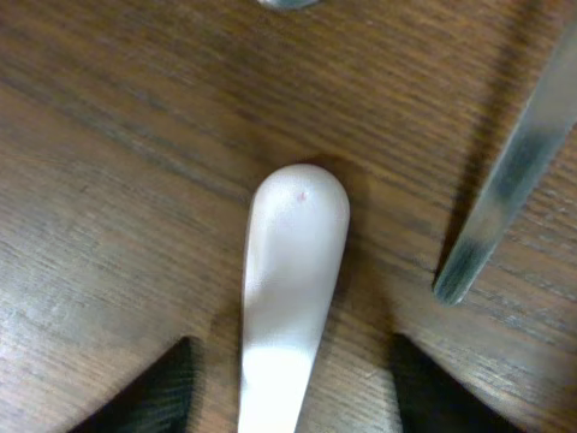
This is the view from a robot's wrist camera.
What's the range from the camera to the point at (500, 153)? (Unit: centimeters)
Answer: Approximately 9.2 centimeters
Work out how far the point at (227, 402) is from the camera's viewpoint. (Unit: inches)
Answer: Approximately 4.1 inches
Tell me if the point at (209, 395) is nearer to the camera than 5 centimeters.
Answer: No
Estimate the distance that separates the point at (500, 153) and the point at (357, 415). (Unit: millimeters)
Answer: Approximately 76 millimeters
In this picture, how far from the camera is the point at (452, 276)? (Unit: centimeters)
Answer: Approximately 9.6 centimeters
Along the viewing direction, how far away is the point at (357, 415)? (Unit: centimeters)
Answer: Approximately 10.2 centimeters
